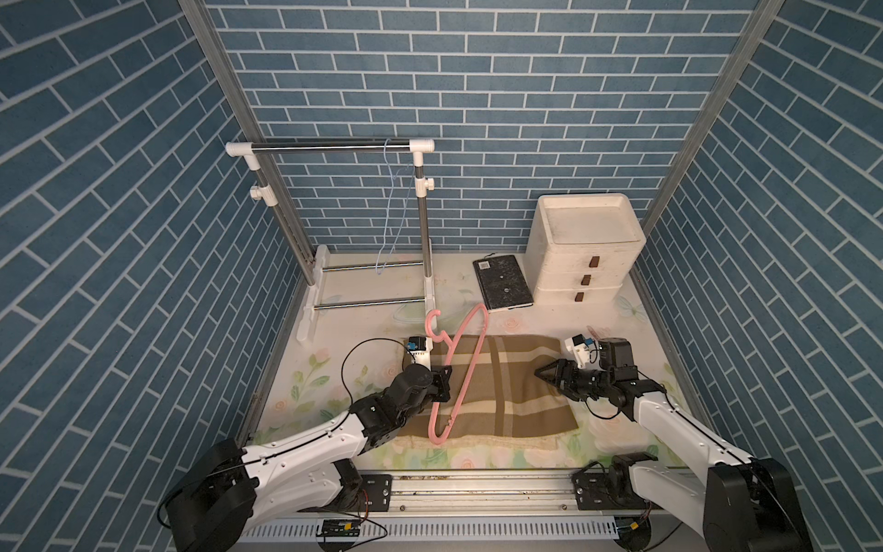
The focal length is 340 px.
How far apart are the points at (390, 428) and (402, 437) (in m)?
0.230
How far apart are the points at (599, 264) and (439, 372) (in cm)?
54.3
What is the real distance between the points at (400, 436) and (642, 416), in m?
0.525
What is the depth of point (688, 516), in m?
0.504
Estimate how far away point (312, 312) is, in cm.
102.7
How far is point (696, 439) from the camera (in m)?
0.493
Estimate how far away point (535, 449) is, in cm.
81.2
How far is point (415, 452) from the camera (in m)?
0.806
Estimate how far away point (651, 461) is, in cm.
65.3
